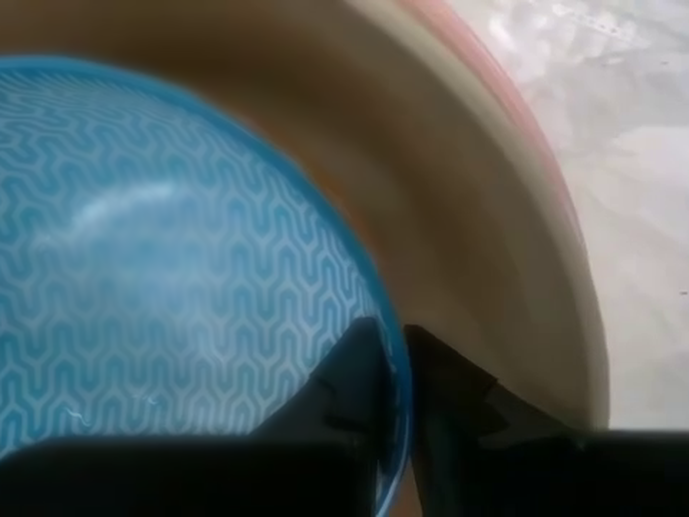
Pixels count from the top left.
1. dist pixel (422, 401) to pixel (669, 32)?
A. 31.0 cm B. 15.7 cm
B.
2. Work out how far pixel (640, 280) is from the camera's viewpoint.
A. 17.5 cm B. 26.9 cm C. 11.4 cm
A.
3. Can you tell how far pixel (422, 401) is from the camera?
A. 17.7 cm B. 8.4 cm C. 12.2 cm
B.
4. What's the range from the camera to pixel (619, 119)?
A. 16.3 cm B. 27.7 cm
A.
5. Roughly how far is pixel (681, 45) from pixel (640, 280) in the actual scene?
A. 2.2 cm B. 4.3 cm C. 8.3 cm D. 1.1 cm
C.
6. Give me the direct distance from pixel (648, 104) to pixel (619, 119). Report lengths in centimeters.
1.0 cm
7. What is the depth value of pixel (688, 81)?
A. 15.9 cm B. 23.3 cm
A.
